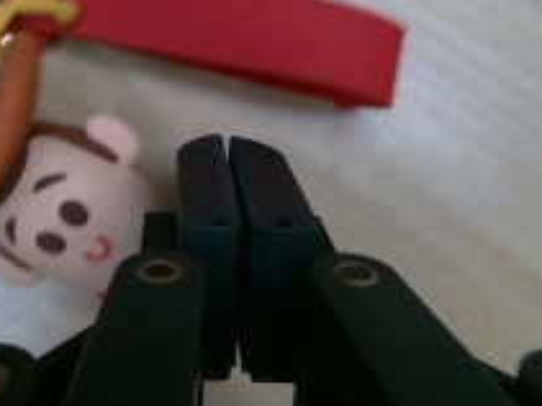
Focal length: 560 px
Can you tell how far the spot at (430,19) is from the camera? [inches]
5.0 inches

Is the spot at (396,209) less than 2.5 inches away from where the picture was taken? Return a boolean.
False

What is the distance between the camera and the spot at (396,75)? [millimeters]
116 millimeters

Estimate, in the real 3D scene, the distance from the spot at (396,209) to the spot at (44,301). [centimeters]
7.7 centimeters

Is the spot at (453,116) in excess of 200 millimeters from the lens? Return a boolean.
False

